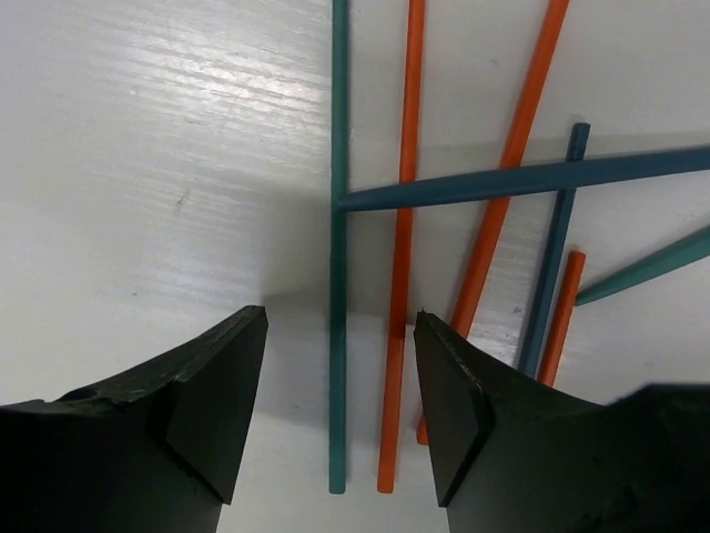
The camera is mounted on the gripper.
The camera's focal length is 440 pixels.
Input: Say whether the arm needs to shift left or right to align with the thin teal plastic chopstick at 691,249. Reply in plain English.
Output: The thin teal plastic chopstick at 691,249 lies to the gripper's right.
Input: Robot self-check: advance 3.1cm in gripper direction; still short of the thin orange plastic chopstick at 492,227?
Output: Nope
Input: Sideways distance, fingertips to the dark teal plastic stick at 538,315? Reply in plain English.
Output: Measured left/right from the fingertips, the dark teal plastic stick at 538,315 sits 6.9cm right.
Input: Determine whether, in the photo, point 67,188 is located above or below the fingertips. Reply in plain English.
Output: In the photo, point 67,188 is above the fingertips.
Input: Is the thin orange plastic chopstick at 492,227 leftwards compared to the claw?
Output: Nope
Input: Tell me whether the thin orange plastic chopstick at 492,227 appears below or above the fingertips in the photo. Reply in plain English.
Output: In the photo, the thin orange plastic chopstick at 492,227 is above the fingertips.
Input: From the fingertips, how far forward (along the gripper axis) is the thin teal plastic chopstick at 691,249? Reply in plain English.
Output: Ignoring sideways offset, the thin teal plastic chopstick at 691,249 is ahead of the fingertips along the gripper's pointing direction by 1.3cm.
